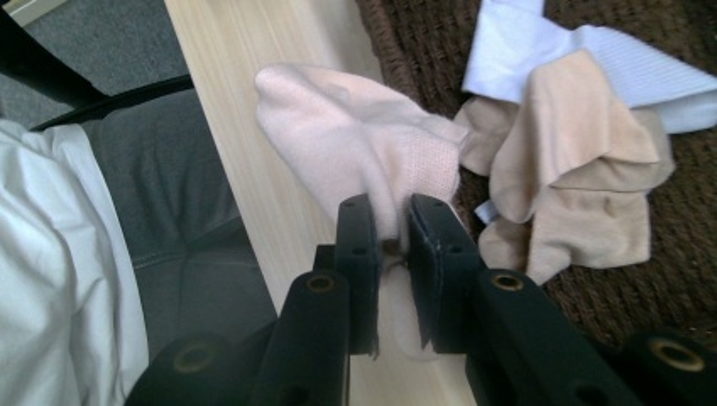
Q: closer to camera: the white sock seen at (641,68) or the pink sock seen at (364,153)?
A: The pink sock
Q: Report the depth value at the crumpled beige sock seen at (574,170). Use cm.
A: 27.0 centimeters
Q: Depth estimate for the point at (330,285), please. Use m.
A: 0.072 meters
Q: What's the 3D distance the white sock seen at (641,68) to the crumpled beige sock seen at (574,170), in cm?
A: 8.6 centimeters
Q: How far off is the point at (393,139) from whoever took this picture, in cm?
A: 14.0 centimeters
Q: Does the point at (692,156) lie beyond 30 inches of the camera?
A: No
